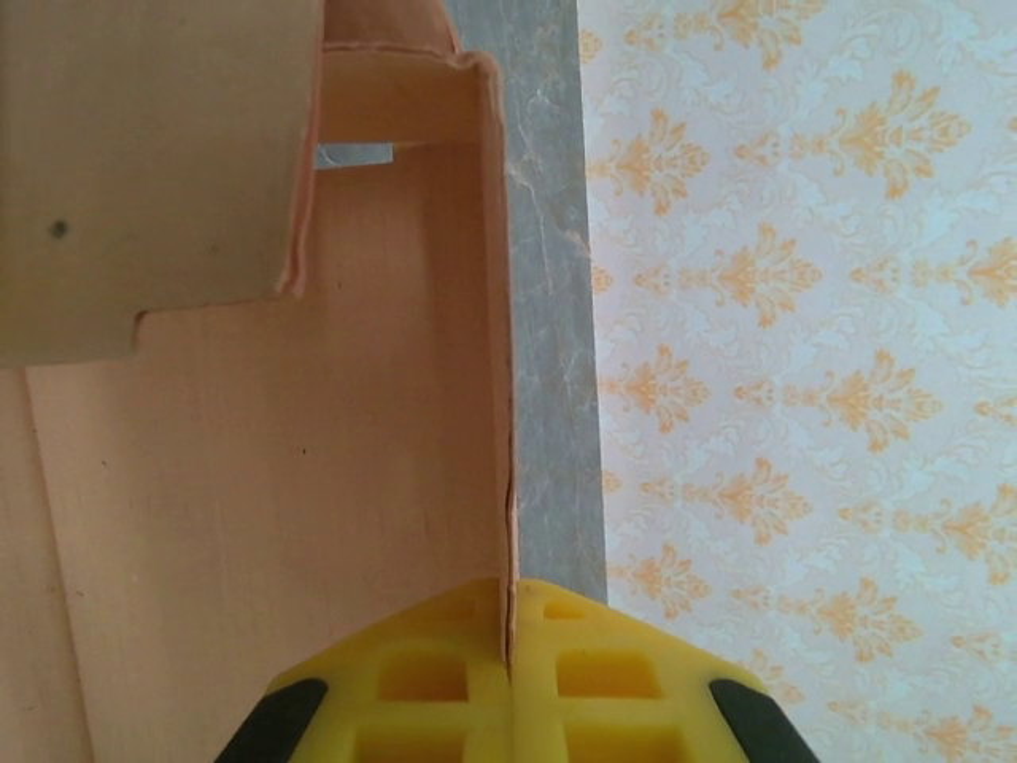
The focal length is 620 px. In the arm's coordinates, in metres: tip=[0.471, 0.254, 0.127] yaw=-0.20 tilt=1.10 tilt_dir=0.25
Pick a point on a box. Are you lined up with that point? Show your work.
Box: pixel (234, 493)
Where the gripper would land, going straight down: (276, 551)
Gap right in the image ≈ -0.003 m
Gap up in the image ≈ 0.012 m
Image right, in the arm's axes = (cos(yaw), sin(yaw)) = (cos(-0.20), sin(-0.20)) = (0.980, -0.199)
Image up, in the arm's axes = (-sin(yaw), cos(yaw)) = (0.199, 0.980)
Move = gap right · image right + gap up · image up = -0.003 · (0.980, -0.199) + 0.012 · (0.199, 0.980) = (-0.001, 0.012) m
Target = tip + move = (0.471, 0.254) + (-0.001, 0.012) = (0.470, 0.266) m
Distance to move = √((-0.001)² + 0.012²) = 0.012 m
Lined up (within 0.02 m)? 0.012 < 0.02, so yes
